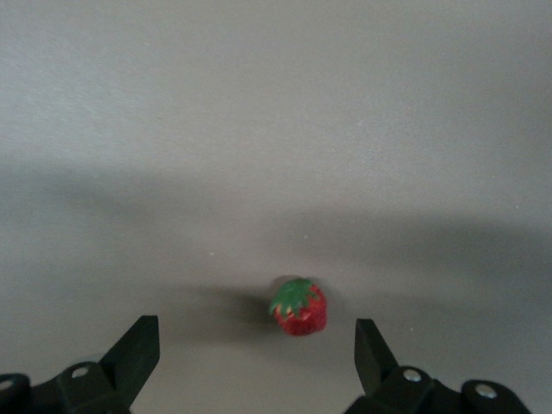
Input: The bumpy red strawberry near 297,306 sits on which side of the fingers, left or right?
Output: right
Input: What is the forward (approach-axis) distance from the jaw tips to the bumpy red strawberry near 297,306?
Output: 0.023 meters
